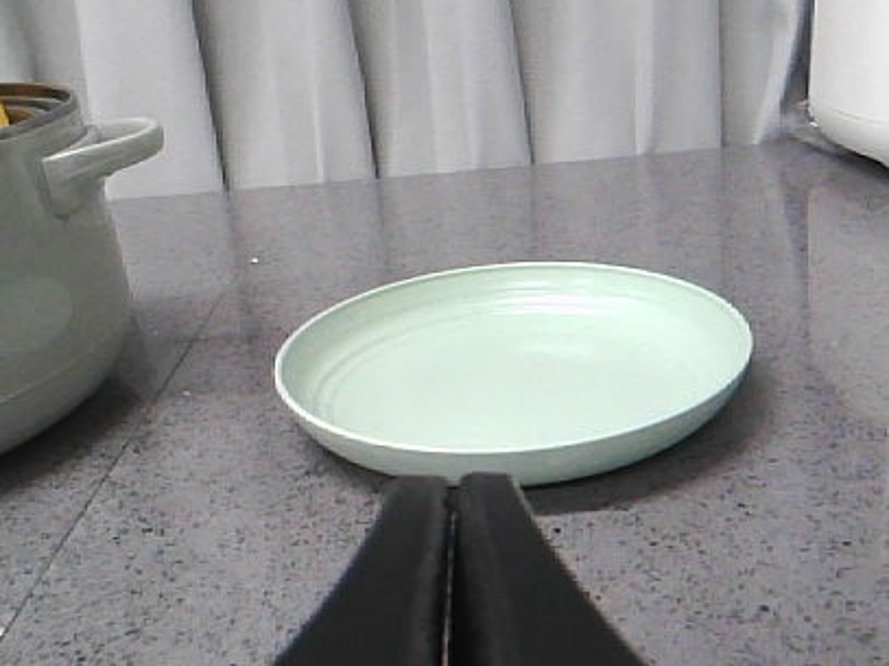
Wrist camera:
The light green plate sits 357 millimeters from the gripper's fingertips.
